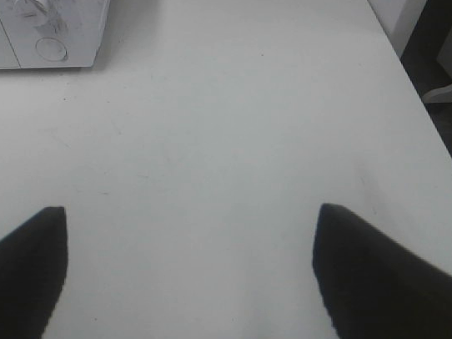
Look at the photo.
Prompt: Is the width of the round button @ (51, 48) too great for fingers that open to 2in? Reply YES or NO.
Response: NO.

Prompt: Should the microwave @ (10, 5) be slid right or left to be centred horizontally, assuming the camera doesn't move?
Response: Right.

